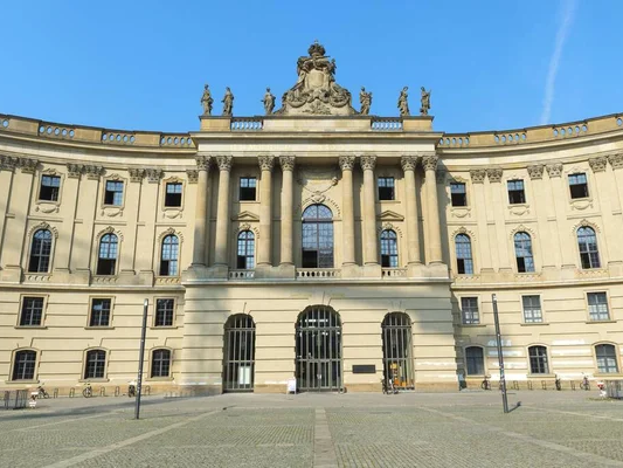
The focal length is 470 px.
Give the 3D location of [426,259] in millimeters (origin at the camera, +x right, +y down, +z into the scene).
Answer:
(8768, 1920, 36185)

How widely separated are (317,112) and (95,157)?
18354 mm

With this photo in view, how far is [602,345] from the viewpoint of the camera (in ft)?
113

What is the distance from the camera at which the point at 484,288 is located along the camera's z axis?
122ft

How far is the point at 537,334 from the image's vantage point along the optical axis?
35.9 meters

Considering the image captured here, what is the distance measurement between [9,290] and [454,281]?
33166 millimetres

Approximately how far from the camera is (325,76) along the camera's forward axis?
39.7m

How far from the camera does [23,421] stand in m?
19.0

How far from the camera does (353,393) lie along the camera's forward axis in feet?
103

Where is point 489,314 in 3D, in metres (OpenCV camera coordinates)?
(13.77, 6.20, 36.60)

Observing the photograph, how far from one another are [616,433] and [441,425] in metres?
5.00

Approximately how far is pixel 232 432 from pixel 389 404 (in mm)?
11505

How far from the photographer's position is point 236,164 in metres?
37.8

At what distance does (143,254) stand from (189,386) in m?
11.5

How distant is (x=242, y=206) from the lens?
3756cm

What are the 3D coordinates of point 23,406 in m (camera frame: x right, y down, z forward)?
(-15.69, 9.41, 26.07)

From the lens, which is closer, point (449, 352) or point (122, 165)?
point (449, 352)

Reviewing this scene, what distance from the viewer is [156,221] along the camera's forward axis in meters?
38.2

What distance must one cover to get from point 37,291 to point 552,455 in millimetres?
35392
